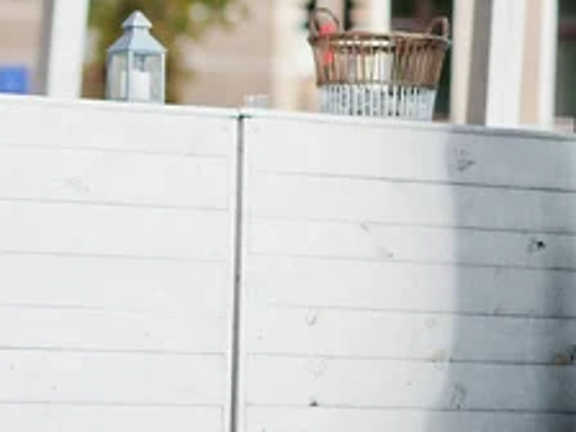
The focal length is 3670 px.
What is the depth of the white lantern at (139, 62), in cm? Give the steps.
Endpoints: (138, 10), (135, 102)
Actual size ≈ 25.1 cm
Size in pixels = √((138 − 135)² + (102 − 10)²) = 92 px
Distance = focal length × actual size / size in pixels = 3670 × 25.1 / 92 = 1001.3 cm
